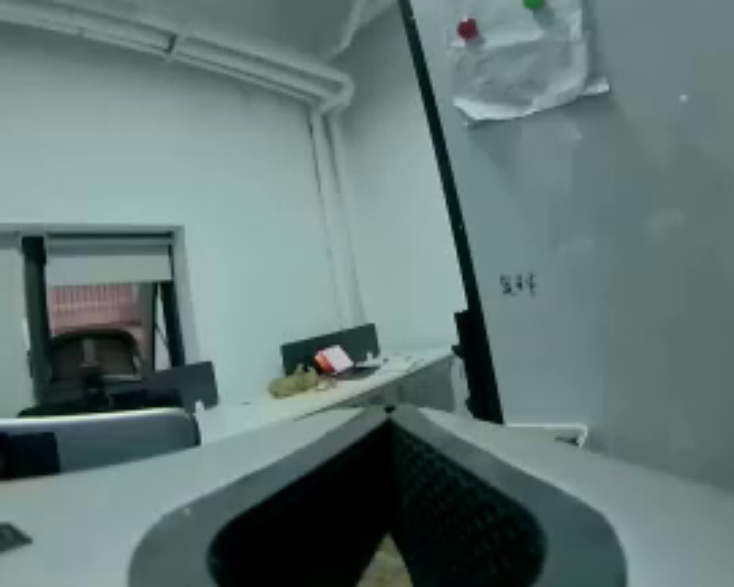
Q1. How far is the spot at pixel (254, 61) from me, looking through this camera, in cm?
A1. 241.8

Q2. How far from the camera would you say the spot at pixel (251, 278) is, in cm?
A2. 248.8

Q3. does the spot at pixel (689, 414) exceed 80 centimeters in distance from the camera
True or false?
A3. False

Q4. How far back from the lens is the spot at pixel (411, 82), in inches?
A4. 103.1

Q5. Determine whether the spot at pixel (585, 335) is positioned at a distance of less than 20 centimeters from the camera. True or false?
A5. False

